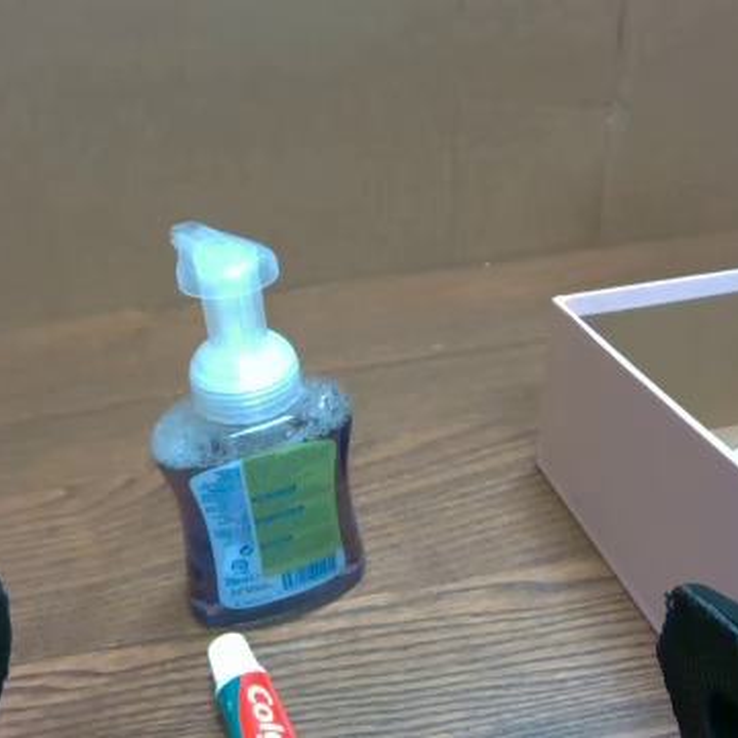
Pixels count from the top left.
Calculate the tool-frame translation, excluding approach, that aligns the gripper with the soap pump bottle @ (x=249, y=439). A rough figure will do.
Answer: left by 3 centimetres and down by 6 centimetres
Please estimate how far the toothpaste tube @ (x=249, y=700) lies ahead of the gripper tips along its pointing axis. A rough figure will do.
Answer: 10 centimetres
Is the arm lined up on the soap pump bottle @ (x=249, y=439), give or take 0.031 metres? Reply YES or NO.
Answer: NO
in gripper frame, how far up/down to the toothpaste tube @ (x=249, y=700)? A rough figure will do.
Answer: down by 14 centimetres
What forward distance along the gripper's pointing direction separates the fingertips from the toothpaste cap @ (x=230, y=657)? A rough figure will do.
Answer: 12 centimetres
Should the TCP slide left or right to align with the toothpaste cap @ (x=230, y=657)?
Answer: left
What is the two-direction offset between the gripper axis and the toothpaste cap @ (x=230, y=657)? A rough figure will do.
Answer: left by 4 centimetres and down by 15 centimetres
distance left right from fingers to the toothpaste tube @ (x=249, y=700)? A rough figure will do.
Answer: left by 3 centimetres
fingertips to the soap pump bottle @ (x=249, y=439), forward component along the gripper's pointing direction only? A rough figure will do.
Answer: 14 centimetres
